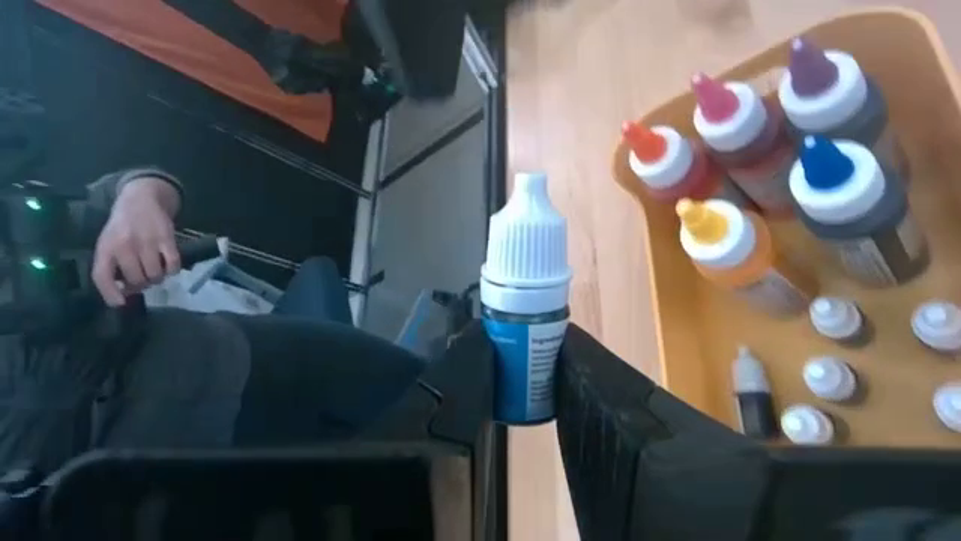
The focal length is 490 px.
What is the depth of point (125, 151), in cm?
233.0
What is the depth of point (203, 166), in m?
2.539
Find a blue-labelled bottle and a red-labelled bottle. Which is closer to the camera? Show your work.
Blue-labelled bottle: at (526, 271), depth ≈ 9.1 cm
Red-labelled bottle: at (676, 170), depth ≈ 23.8 cm
Depths: 9.1 < 23.8
Closer to the camera: blue-labelled bottle
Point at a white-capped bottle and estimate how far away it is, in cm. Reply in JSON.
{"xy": [936, 320], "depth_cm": 18.6}
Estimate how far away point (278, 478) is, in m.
0.034
